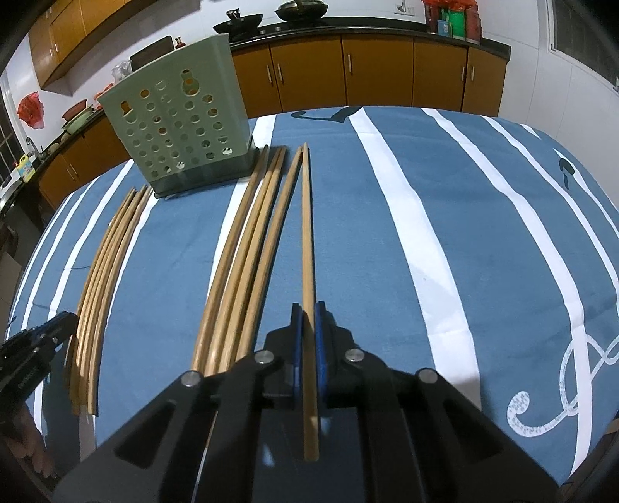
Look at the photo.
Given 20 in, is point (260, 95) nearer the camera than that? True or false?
False
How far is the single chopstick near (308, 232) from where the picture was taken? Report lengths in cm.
~16.7 cm
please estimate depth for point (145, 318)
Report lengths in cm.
~14.1 cm
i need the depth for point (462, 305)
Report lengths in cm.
~12.0 cm
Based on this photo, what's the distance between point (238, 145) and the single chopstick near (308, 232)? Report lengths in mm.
~113 mm
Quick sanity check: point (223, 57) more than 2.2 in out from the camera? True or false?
True
